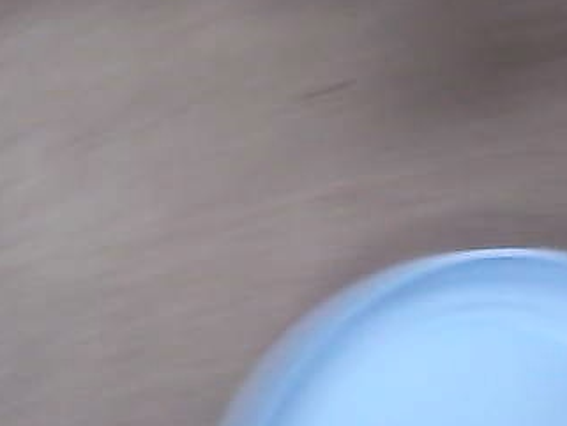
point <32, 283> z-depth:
27 cm.
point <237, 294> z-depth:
28 cm.
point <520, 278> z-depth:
28 cm.
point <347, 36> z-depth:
32 cm.
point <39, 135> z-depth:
29 cm.
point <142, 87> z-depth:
30 cm.
